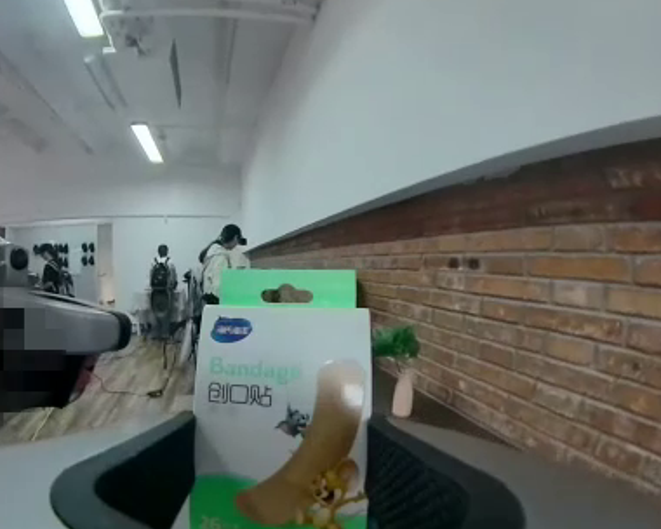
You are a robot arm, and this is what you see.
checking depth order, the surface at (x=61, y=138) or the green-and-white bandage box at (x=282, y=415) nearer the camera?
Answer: green-and-white bandage box at (x=282, y=415)
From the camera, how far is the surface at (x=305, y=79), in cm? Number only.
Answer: 160.3
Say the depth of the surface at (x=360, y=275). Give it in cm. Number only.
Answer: 130.3
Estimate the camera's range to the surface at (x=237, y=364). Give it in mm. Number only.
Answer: 86
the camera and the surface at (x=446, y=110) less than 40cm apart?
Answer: No.
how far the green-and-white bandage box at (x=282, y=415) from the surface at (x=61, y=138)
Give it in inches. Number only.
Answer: 224.7
